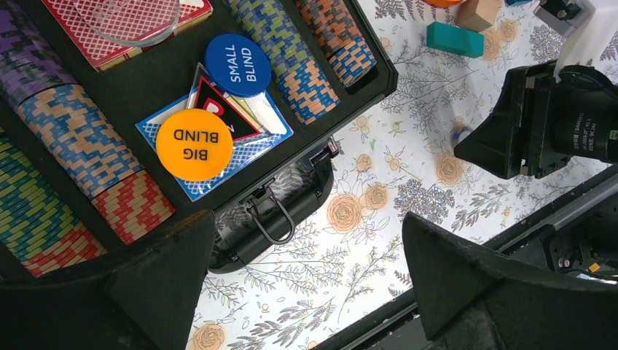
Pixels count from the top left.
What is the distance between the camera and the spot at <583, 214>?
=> 448 millimeters
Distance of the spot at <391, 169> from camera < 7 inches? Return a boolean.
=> false
